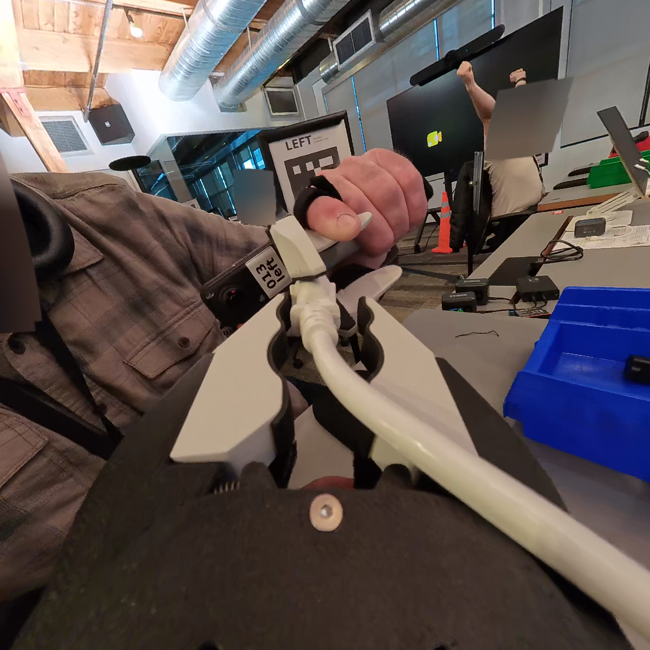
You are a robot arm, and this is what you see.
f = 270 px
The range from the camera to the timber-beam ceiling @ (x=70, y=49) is 3.112 m.
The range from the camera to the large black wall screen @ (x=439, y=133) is 3.158 m.
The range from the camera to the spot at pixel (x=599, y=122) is 3.268 m.
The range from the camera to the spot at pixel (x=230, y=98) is 4.184 m.
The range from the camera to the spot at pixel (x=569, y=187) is 1.554 m.
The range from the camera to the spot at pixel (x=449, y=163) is 3.248 m.
